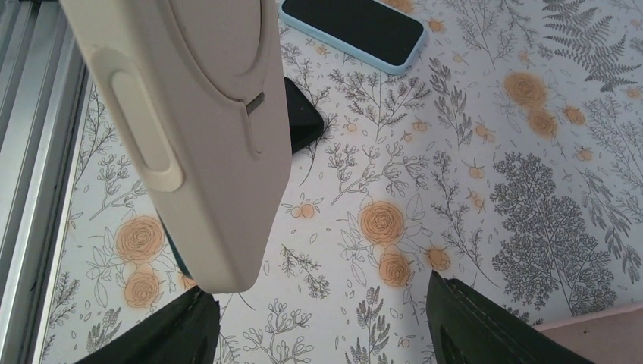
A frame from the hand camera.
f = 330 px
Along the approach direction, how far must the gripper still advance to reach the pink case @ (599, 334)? 11.8 cm
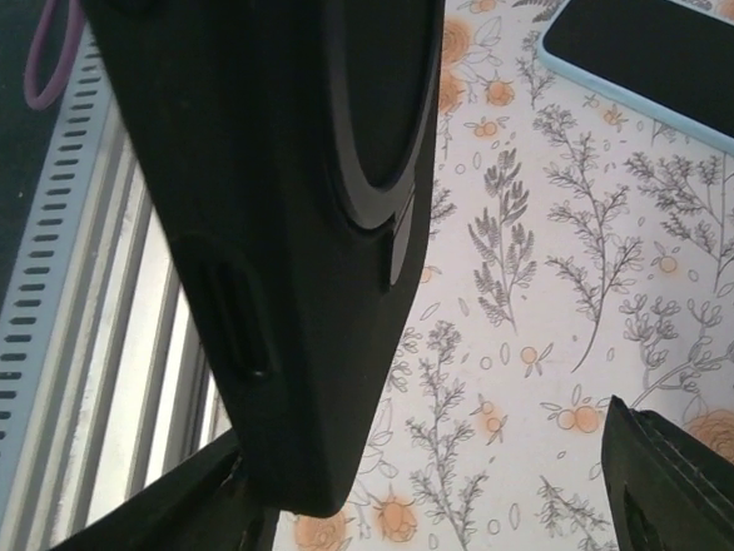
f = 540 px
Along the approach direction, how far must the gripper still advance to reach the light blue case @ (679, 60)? 26.4 cm
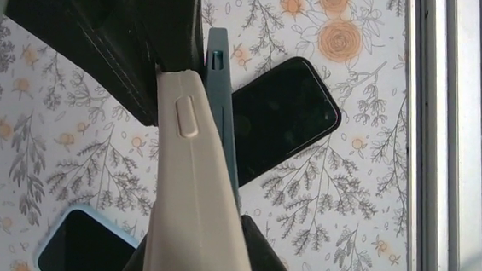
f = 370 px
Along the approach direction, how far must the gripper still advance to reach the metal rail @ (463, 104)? 23.1 cm
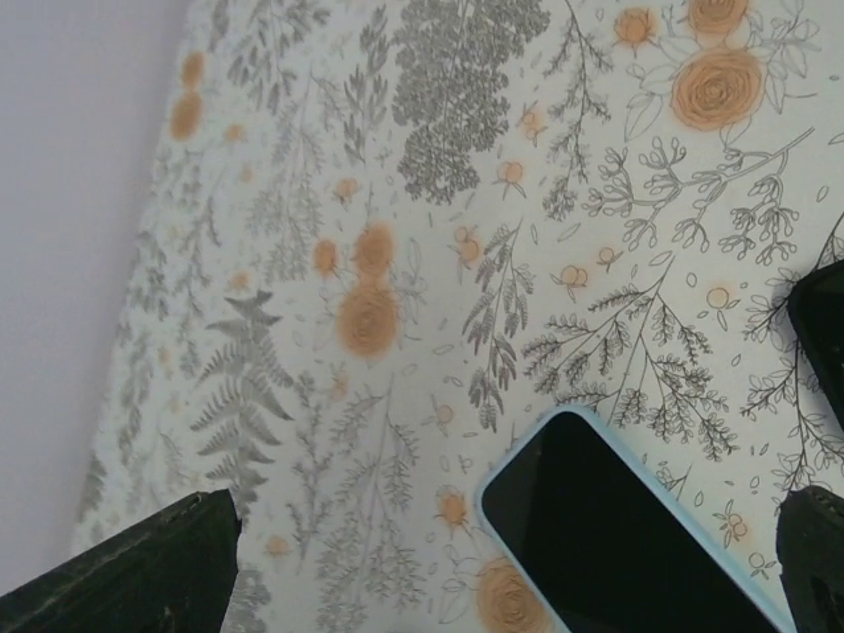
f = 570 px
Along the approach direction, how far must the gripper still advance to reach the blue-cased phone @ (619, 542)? 10.8 cm
